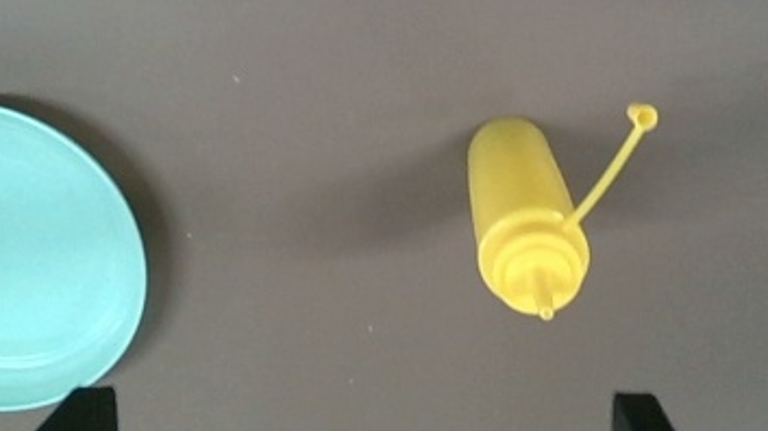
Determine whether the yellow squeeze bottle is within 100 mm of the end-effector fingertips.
Nope.
